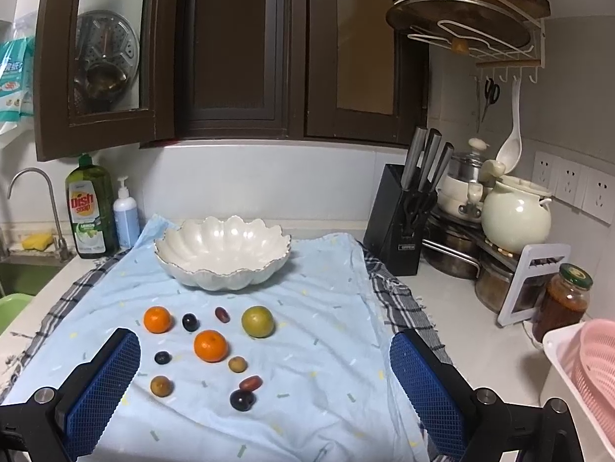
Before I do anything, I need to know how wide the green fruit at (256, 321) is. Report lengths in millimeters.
Maybe 48 millimeters.
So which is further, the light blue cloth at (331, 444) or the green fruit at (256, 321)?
The green fruit is more distant.
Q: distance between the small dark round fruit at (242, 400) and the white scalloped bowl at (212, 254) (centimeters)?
About 41.7 centimeters apart.
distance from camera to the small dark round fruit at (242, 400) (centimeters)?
It's about 32.5 centimeters away.
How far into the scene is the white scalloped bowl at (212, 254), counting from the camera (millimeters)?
701 millimeters, roughly.
